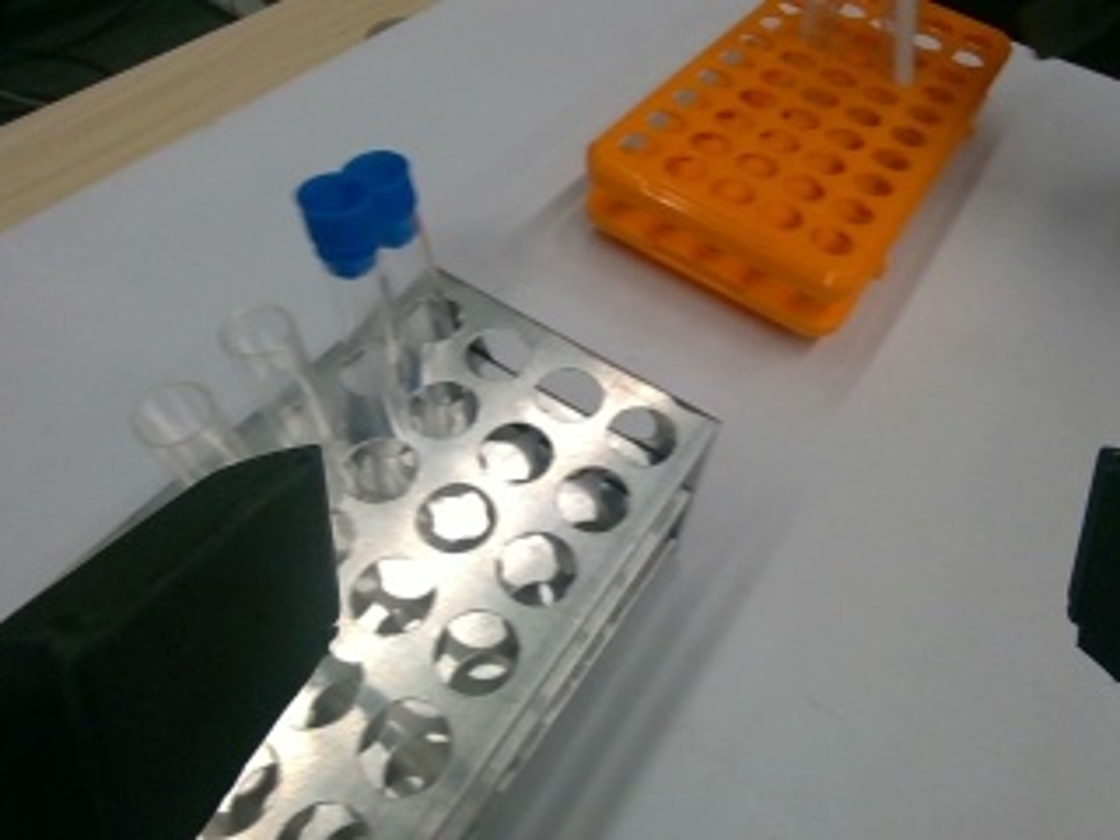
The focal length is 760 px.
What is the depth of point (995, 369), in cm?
33.3
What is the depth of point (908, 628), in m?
0.259
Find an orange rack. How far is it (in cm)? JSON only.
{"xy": [764, 169], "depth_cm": 32.4}
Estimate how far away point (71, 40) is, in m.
1.492
